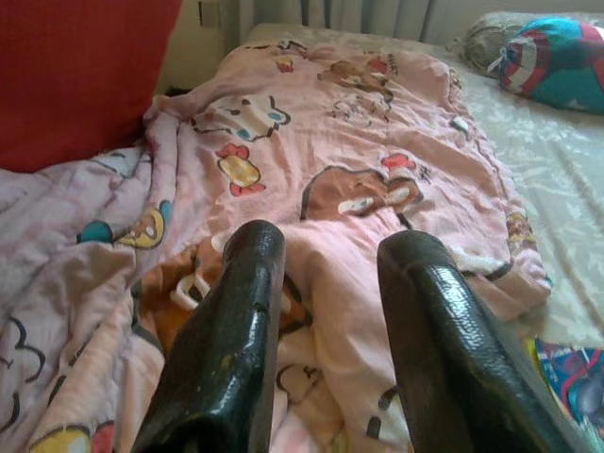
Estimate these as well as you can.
Prompt: How much distance separates the camera from the surface at 262,160, in inches? No need to be exact.
Response: 26 inches

Prompt: how far apart the surface at 584,385 and the surface at 468,178
Use inches. No need to be exact.
Response: 15 inches

Prompt: How far is the surface at 530,71 from me, looking through this camera, in inches? No need to be exact.
Response: 39 inches

Prompt: So which is further, the surface at 84,404 or the surface at 217,103?
Response: the surface at 217,103

